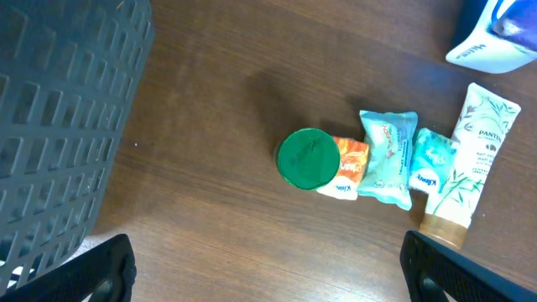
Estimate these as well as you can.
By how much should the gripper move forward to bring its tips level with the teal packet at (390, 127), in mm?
246

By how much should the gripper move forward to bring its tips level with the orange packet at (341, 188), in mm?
217

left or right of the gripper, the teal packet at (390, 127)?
right

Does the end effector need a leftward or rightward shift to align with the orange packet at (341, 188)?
right

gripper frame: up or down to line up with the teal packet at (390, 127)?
down

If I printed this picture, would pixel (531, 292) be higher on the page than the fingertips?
no

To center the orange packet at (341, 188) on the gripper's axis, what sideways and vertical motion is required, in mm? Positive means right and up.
91, -120

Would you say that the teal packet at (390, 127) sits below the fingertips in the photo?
no

